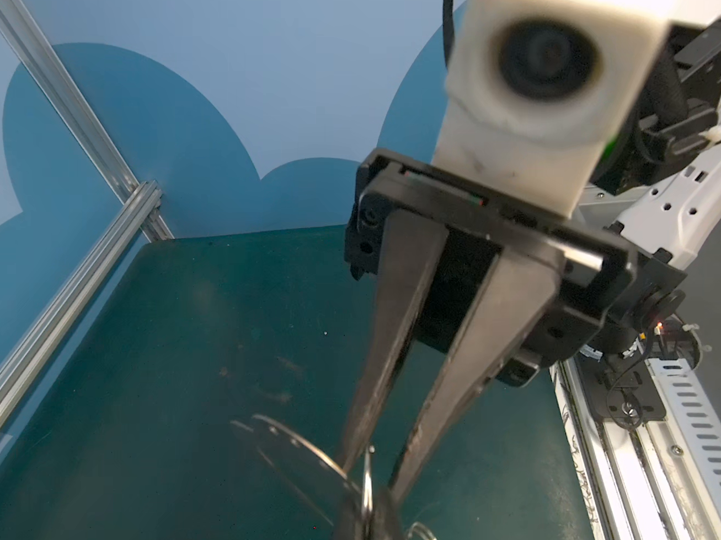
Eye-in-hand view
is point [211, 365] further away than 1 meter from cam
no
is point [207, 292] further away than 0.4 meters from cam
yes
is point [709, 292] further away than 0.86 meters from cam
no
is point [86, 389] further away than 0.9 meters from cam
no
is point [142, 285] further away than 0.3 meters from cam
yes
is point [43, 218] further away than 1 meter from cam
no
